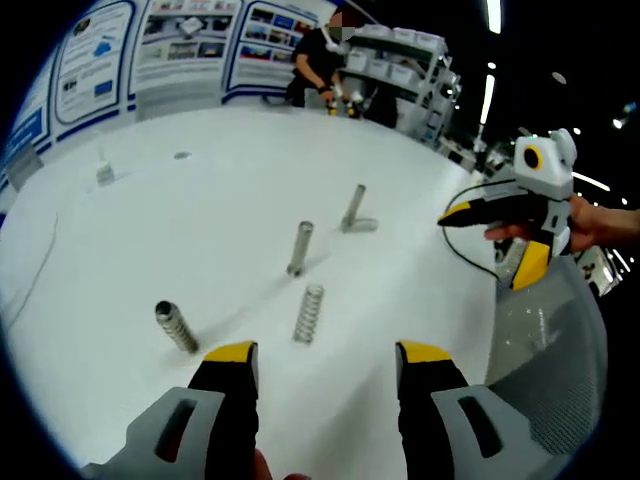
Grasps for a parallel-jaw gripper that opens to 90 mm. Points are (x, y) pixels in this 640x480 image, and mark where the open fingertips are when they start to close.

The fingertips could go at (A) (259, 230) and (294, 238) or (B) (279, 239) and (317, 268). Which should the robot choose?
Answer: B

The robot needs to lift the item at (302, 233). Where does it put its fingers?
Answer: [[281, 247], [318, 256]]

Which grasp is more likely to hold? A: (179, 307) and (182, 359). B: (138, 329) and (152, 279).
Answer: A

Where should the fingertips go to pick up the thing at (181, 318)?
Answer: [[178, 356], [181, 309]]

